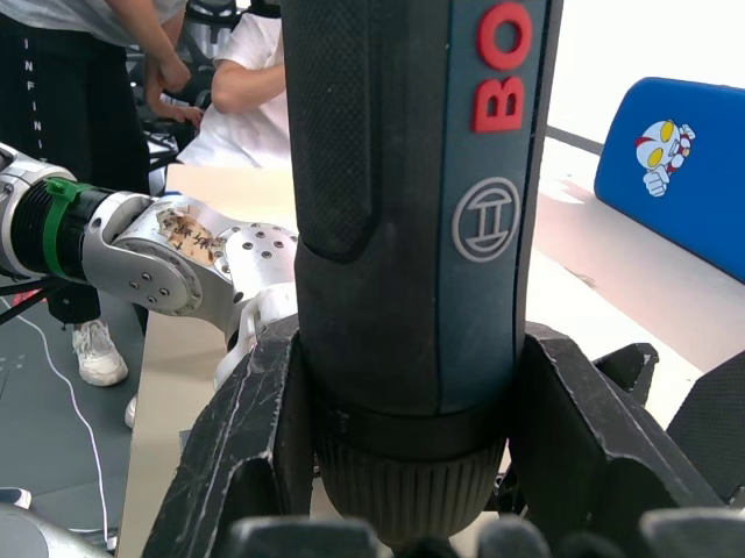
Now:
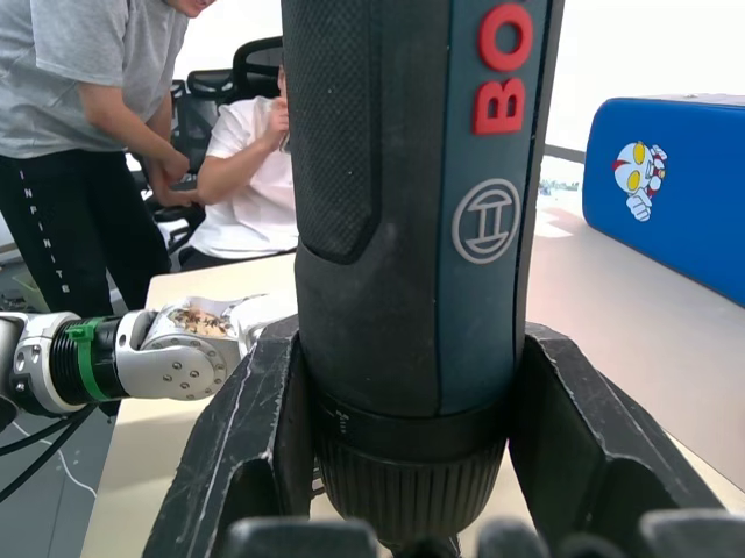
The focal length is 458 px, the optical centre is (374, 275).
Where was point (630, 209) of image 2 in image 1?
[645, 185]
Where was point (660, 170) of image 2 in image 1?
[685, 149]
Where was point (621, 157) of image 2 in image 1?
[646, 134]
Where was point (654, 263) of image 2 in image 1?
[660, 237]
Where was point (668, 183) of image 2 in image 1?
[691, 162]
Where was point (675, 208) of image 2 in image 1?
[693, 186]
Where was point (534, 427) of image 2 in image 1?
on the gripper
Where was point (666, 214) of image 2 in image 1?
[682, 191]
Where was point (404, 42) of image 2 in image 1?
on the gripper
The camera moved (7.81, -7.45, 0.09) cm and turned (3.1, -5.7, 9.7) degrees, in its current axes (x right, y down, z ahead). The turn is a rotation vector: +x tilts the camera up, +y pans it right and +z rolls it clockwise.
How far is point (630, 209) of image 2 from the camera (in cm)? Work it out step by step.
Same point in image 1: (645, 185)
Lens distortion: small
With the camera's turn undone = (645, 185) rotated by (-3.1, 5.7, -9.7) degrees = (688, 155)
Disparity in x = 688 - 630 = 58 px
Pixels from centre = 688 - 374 = 314 px
Depth = (focal length × move right - pixels from centre × move ahead) / disparity = (458 × 7.81 - 314 × 0.09) / 58 = (3576.98 - 28.26) / 58 = 3548.72 / 58 = 61.2 cm
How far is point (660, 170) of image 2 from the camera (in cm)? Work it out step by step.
Same point in image 1: (685, 149)
Lens distortion: small
With the camera's turn undone = (685, 149) rotated by (-3.1, 5.7, -9.7) degrees = (724, 110)
Disparity in x = 724 - 660 = 64 px
Pixels from centre = 724 - 374 = 350 px
Depth = (focal length × move right - pixels from centre × move ahead) / disparity = (458 × 7.81 - 350 × 0.09) / 64 = (3576.98 - 31.5) / 64 = 3545.48 / 64 = 55.4 cm
